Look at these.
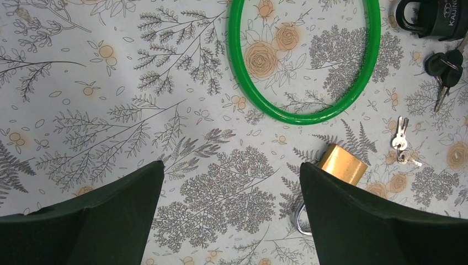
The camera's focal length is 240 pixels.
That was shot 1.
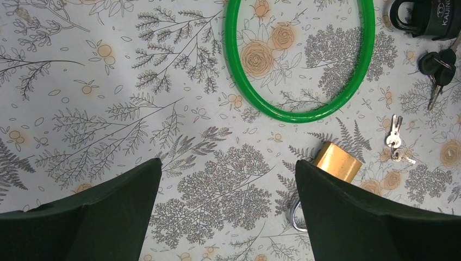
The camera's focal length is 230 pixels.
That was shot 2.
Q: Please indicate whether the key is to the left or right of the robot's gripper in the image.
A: right
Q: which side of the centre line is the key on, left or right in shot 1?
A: right
